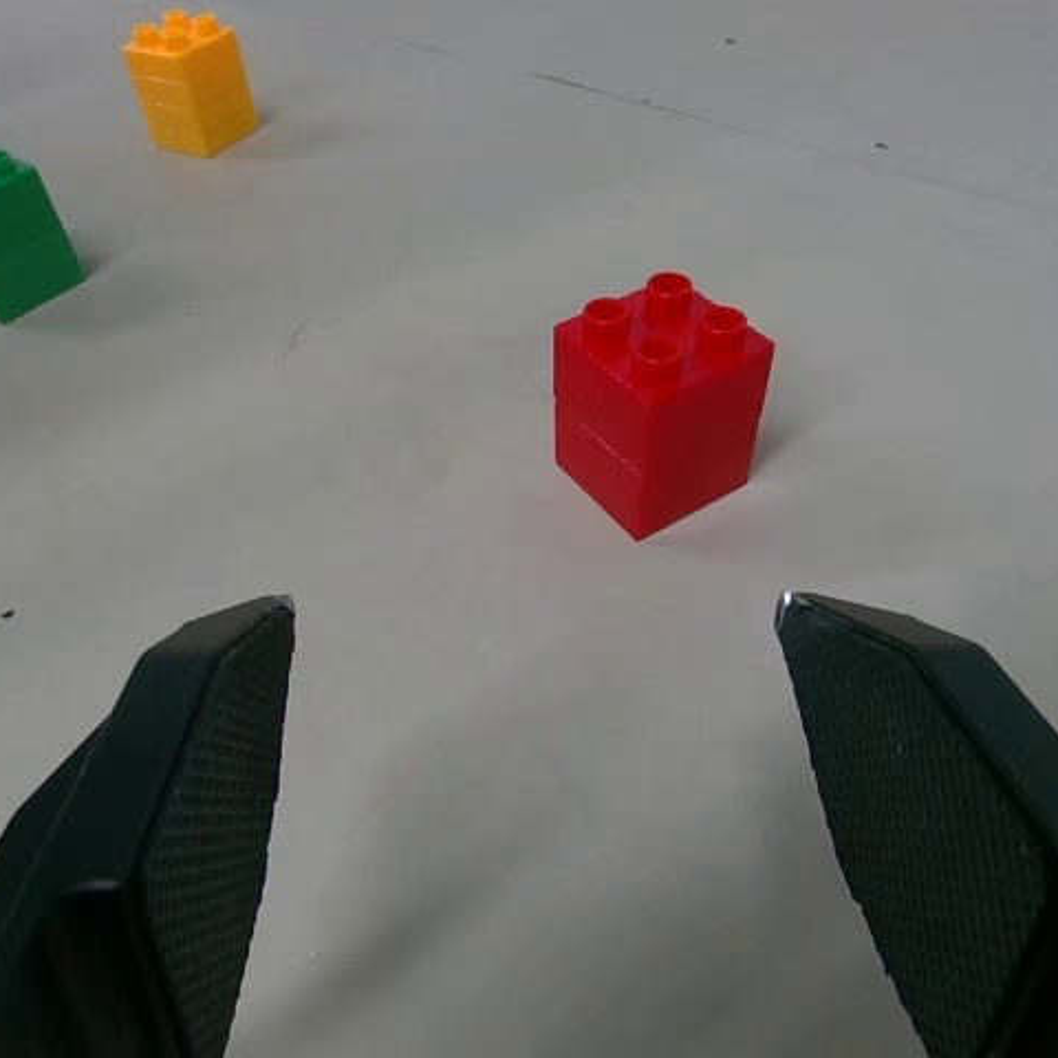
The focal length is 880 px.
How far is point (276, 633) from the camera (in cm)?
9.4
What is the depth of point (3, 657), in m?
0.18
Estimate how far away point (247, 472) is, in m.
0.21
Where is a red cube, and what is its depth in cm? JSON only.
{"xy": [657, 364], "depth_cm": 16.0}
